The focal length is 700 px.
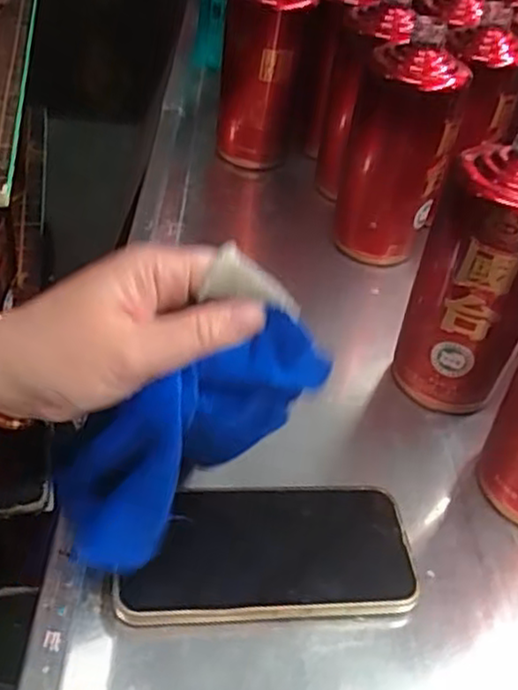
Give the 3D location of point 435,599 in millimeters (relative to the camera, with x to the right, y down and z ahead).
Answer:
(96, 138, 382)

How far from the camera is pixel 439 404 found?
491 millimetres

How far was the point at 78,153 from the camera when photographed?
2030 mm

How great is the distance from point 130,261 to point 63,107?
78.56 inches

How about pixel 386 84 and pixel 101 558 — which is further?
pixel 386 84

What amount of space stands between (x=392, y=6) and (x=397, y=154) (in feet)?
0.43

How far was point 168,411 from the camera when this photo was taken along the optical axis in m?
0.31

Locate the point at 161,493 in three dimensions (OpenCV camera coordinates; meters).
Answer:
(-0.045, 0.069, 0.328)

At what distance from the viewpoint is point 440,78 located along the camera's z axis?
513 millimetres

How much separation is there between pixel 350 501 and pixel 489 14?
1.404ft

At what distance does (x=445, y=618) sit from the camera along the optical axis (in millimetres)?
374

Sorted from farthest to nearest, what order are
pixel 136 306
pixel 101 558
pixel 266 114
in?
pixel 266 114 > pixel 101 558 > pixel 136 306

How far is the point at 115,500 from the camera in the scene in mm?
333

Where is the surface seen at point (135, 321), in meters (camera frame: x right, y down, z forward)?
(-0.054, -0.011, 0.309)

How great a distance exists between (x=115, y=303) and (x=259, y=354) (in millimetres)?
67

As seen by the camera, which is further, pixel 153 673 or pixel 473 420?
pixel 473 420

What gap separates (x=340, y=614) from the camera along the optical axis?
1.193 feet

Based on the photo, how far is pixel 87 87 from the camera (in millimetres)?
2030

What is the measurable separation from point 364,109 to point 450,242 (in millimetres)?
229

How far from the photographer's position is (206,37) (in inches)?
36.44

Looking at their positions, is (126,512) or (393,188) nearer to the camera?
(126,512)

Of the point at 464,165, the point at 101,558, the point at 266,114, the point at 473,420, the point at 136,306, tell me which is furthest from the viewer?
the point at 266,114

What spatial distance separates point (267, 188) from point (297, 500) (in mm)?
407
